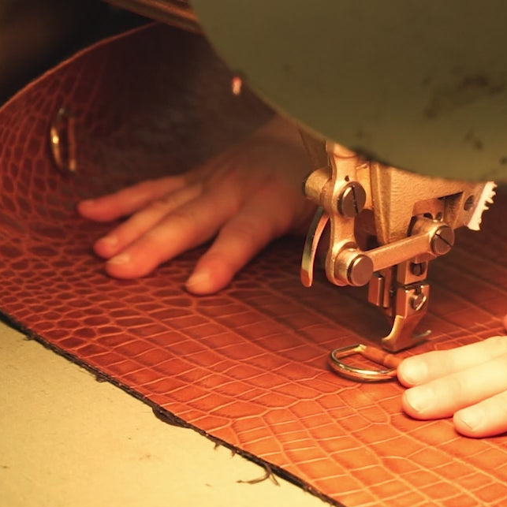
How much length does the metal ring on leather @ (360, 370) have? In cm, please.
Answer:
It's about 2.9 cm long.
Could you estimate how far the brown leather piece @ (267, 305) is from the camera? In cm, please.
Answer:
Close to 72.7 cm.
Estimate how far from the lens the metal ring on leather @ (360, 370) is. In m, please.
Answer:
Close to 0.661 m.
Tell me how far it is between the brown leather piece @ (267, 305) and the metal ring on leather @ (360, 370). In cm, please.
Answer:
They're about 8.5 cm apart.
